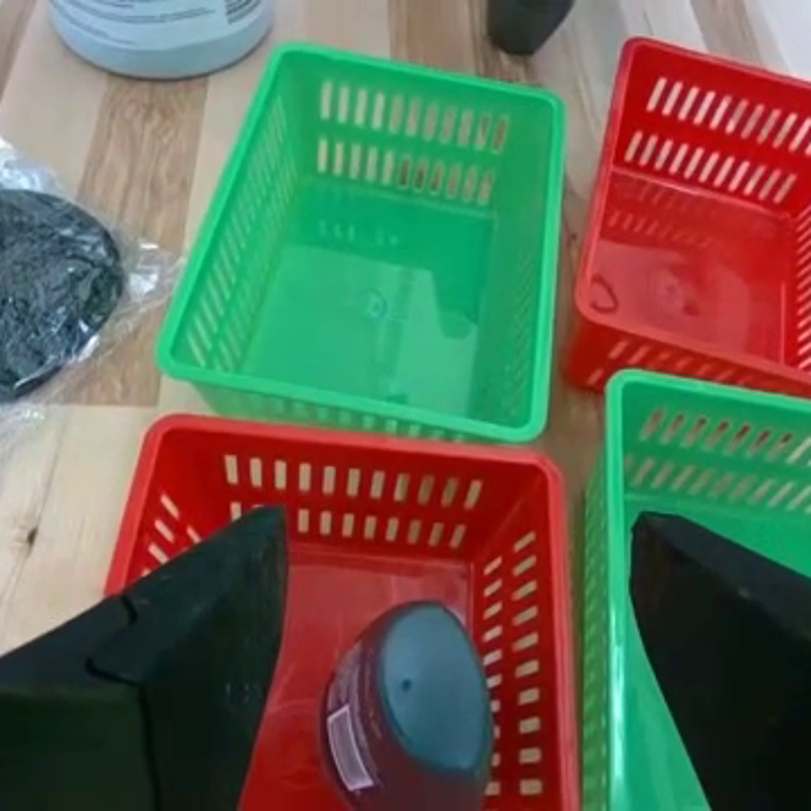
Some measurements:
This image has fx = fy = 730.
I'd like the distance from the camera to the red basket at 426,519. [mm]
226
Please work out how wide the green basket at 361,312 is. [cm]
11.4
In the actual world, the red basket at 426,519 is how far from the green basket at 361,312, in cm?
10.0
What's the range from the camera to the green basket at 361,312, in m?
0.291
